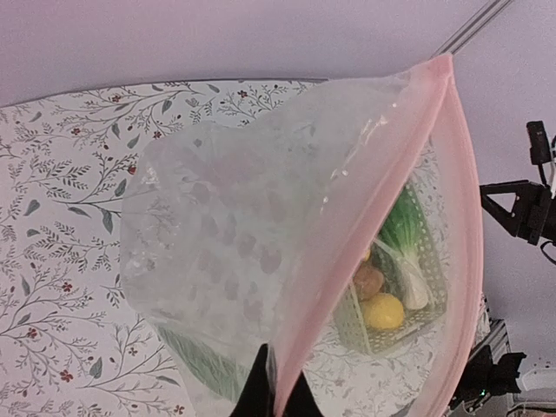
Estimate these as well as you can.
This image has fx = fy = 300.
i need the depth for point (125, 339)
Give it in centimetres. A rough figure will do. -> 34
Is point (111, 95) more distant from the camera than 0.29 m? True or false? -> true
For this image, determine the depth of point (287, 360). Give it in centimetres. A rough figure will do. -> 8
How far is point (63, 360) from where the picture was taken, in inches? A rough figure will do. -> 12
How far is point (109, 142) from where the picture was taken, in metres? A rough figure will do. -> 0.42
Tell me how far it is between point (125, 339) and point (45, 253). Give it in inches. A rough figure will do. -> 7
